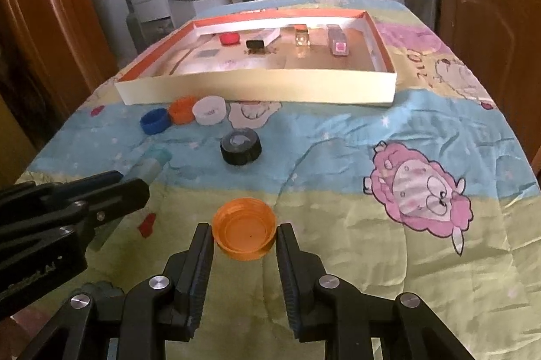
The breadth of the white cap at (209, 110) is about 3.0 centimeters.
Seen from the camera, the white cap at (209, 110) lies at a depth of 24.1 centimeters.
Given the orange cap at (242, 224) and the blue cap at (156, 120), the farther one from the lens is the blue cap.
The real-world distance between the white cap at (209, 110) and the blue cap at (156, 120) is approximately 5.7 centimeters.
